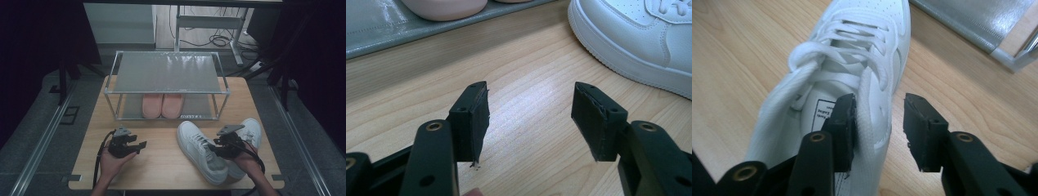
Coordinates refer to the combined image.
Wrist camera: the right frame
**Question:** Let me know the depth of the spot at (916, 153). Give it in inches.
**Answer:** approximately 3.2 inches

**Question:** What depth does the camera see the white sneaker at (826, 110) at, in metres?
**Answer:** approximately 0.117 metres

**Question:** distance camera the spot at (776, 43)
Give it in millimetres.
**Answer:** approximately 219 millimetres

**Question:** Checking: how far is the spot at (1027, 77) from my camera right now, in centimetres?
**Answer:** approximately 20.3 centimetres

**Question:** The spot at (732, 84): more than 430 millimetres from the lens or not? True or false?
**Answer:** false

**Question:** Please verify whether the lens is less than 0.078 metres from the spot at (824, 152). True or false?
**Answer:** true

